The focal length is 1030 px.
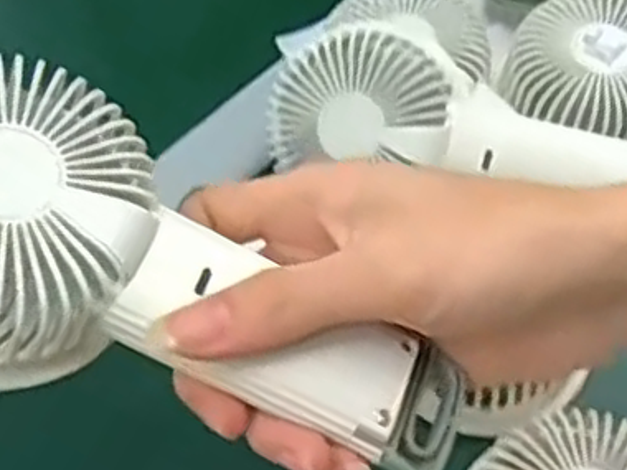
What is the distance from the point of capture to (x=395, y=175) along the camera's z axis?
0.966 feet

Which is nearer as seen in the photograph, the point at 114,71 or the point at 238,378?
the point at 238,378

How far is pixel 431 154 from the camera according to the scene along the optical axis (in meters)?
0.420

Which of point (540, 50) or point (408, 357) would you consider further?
point (540, 50)

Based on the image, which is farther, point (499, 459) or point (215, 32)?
point (215, 32)

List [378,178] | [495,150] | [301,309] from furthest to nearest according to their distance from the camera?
[495,150], [378,178], [301,309]

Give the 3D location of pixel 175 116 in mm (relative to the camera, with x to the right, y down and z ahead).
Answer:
(-124, -107, 933)

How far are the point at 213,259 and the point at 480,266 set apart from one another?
0.240 ft

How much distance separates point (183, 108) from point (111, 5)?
0.374ft

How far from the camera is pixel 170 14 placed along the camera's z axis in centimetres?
88.2

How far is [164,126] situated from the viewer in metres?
0.934

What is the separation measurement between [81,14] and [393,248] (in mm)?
654

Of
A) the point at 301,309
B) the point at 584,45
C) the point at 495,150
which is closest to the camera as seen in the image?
the point at 301,309

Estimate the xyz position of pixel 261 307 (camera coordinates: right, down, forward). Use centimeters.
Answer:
(-1.3, 1.9, 26.7)

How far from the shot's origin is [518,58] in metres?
0.472

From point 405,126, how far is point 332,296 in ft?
0.555

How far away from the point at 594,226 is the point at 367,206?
0.205 ft

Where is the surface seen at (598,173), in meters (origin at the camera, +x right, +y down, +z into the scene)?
(0.114, -0.024, 0.412)

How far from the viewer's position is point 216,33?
90.1 centimetres

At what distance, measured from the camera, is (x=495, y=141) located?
16.61 inches

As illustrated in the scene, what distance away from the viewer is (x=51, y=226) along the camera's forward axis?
26.6cm

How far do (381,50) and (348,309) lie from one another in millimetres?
192

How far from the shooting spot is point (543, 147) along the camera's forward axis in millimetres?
423
